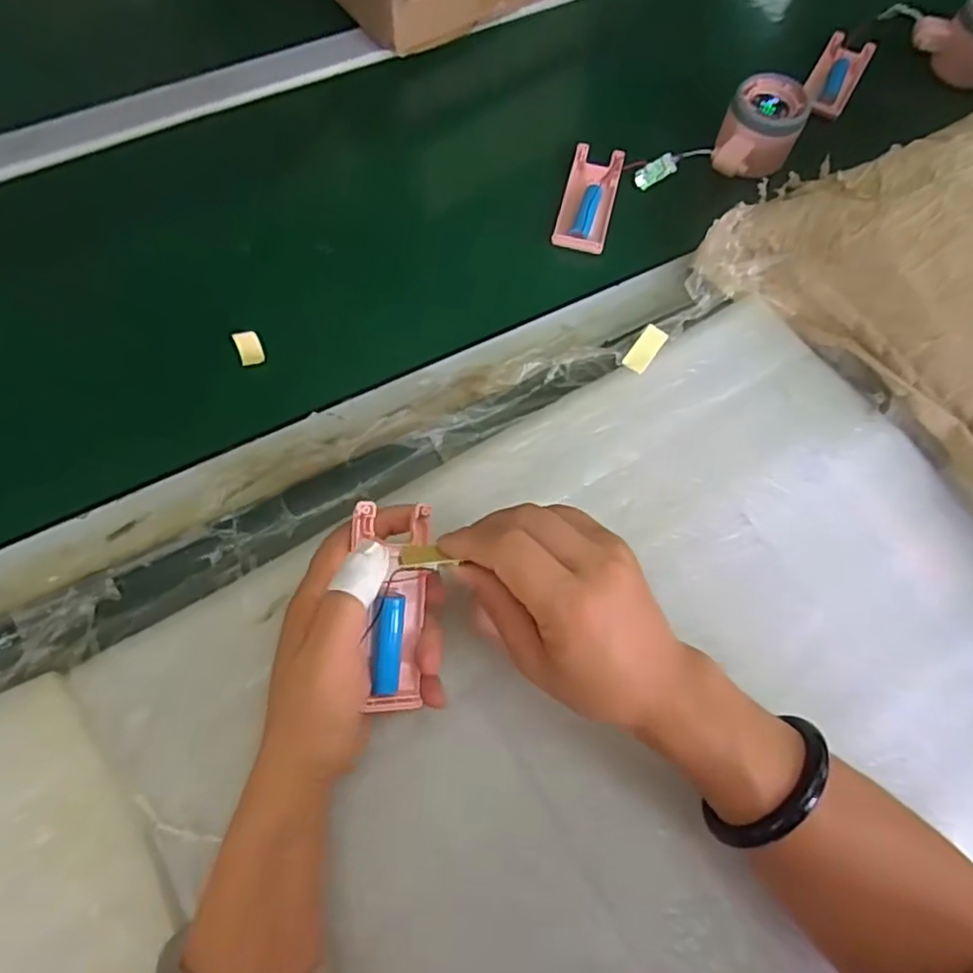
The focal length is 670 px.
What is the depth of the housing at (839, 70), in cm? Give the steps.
Edges: (868, 42), (826, 118)
Physical size ≈ 7.8 cm
Size in pixels = √((868 − 826)² + (118 − 42)²) = 87 px
Distance from the camera = focal length × physical size / size in pixels = 670 × 7.8 / 87 = 60.1 cm
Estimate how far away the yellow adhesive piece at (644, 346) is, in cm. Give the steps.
Edges: (660, 329), (630, 370)
Physical size ≈ 3.5 cm
Size in pixels = √((660 − 630)² + (370 − 329)²) = 51 px
Distance from the camera = focal length × physical size / size in pixels = 670 × 3.5 / 51 = 46.0 cm
